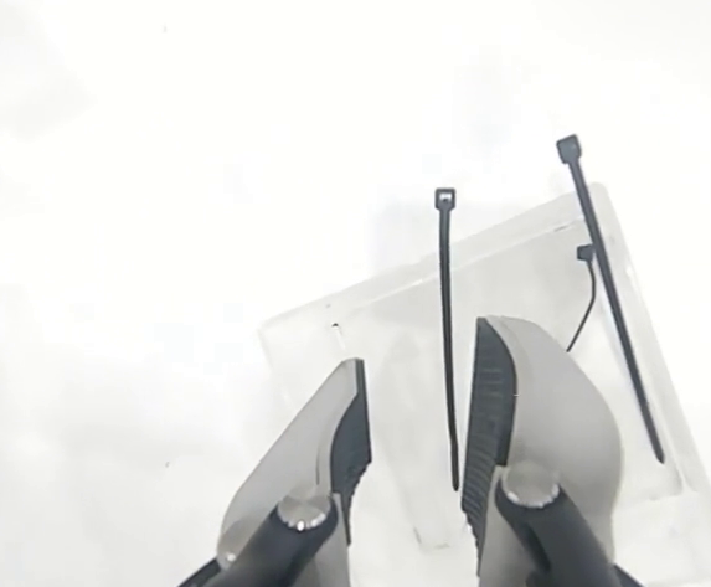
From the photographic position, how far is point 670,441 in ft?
0.49

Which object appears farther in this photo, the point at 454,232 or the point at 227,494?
the point at 227,494

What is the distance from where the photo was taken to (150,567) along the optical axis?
220 mm

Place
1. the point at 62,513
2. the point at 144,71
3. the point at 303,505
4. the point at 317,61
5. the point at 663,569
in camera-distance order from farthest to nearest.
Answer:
1. the point at 62,513
2. the point at 144,71
3. the point at 317,61
4. the point at 663,569
5. the point at 303,505

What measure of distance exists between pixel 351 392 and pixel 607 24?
0.407 feet

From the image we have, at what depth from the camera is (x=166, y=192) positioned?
0.683 ft

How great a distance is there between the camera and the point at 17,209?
233 millimetres

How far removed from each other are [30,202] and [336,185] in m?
0.13

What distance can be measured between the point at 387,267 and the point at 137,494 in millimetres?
138

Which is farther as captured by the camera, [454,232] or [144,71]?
[144,71]

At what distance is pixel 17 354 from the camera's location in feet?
0.78

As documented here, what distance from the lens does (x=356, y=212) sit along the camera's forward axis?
18.2 cm

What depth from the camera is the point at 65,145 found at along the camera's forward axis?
0.734 feet

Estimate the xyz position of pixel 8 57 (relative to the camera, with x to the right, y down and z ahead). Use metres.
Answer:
(-0.126, -0.084, 0.231)

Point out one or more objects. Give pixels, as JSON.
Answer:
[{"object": "clear tray", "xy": [686, 516]}]

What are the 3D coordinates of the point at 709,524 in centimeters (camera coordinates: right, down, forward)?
(10.4, 6.8, 14.5)

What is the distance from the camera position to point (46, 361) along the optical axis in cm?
23.3

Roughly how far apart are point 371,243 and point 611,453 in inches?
4.30
